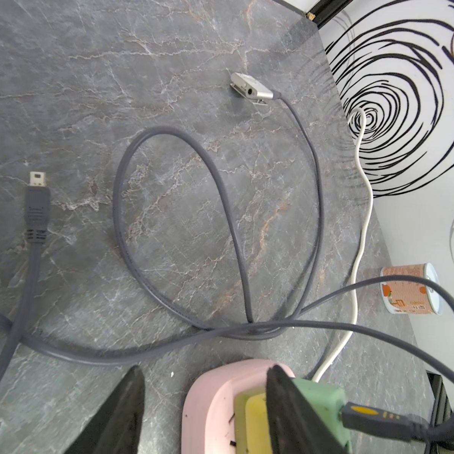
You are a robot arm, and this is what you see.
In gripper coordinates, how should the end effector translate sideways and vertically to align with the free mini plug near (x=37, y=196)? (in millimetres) Shift 97 mm left and 38 mm up.
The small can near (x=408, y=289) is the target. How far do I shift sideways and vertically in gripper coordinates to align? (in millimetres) Shift 313 mm right and 168 mm down.
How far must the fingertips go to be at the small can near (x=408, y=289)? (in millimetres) That's about 435 mm.
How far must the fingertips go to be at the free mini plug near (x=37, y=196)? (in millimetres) That's about 128 mm.
